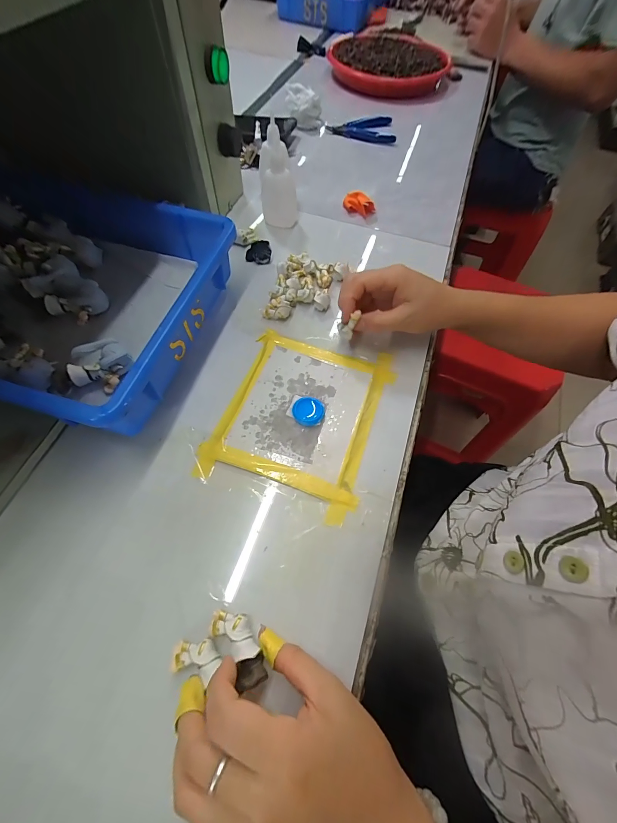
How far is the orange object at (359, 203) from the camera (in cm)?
45.7
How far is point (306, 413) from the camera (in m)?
0.301
